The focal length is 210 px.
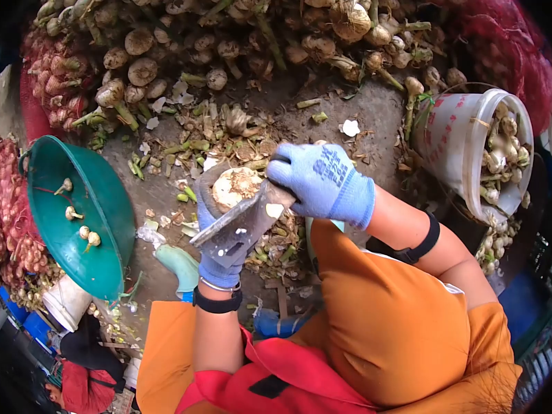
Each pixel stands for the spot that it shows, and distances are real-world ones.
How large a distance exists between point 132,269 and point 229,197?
66.0 cm

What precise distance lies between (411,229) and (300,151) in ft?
0.565

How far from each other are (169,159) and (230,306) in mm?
370

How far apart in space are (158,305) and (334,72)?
2.306 feet

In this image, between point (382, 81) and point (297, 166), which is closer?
point (297, 166)

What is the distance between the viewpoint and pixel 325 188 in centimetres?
22.6

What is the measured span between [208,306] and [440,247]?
32.6cm

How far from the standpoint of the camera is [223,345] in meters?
0.253

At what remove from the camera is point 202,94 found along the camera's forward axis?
0.406 metres

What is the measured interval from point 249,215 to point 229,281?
0.100 meters

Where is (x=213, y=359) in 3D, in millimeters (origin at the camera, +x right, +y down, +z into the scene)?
(-92, 229, 246)

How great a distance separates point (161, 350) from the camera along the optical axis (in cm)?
35.4

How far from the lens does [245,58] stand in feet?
1.154

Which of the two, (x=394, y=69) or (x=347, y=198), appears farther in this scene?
(x=394, y=69)

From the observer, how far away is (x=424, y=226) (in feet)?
0.753

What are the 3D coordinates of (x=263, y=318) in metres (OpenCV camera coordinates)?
(-0.031, 0.274, 0.470)

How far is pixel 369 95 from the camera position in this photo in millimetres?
394

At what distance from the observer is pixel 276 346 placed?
222 millimetres

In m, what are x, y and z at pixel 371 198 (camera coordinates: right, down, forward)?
(0.115, -0.011, 0.237)

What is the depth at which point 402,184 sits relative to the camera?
46.9 centimetres
